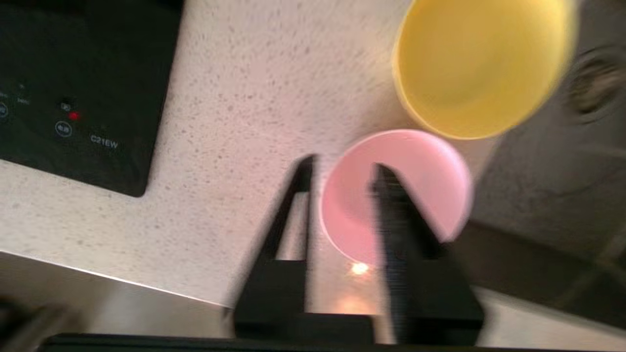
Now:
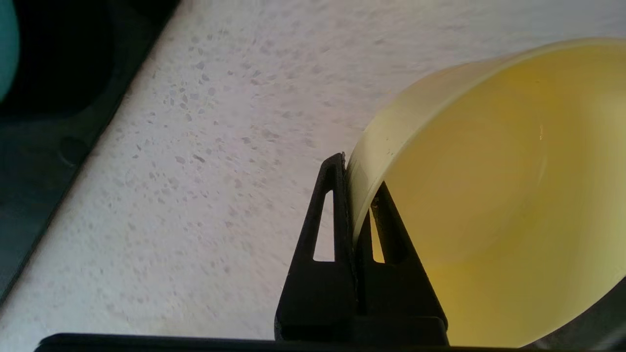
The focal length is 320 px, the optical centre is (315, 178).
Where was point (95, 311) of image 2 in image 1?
[209, 119]
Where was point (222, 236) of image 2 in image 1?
[283, 25]
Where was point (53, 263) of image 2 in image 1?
[174, 82]
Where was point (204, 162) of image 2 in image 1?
out of view
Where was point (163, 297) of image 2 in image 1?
[253, 92]
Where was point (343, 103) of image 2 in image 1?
out of view
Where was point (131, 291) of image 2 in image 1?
[230, 92]
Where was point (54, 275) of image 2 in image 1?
[176, 92]
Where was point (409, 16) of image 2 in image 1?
out of view
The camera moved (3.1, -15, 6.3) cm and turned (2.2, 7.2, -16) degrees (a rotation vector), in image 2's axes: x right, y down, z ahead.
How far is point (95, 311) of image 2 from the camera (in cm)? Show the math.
Match in image 1: (209, 119)
Lens distortion: small
Corrected for the turn = (209, 119) rotated by (-2.2, -7.2, 16) degrees = (184, 95)
Shift in y = 95 - 311 = -216 px
Pixels from centre = 95 - 178 = -83 px
Depth = (focal length · move down - pixels from centre · move ahead) / shift = (320 · (-15) - (-83) · 6.3) / (-216) = (-4800 - (-522.9)) / (-216) = -4277.1 / (-216) = 19.8 cm
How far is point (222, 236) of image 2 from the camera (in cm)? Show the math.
Match in image 1: (283, 25)
Lens distortion: small
Corrected for the turn = (283, 25) rotated by (-2.2, -7.2, 16) degrees = (285, 30)
Shift in y = 30 - 236 = -206 px
Pixels from centre = 30 - 178 = -148 px
Depth = (focal length · move down - pixels from centre · move ahead) / shift = (320 · (-15) - (-148) · 6.3) / (-206) = (-4800 - (-932.4)) / (-206) = -3867.6 / (-206) = 18.8 cm
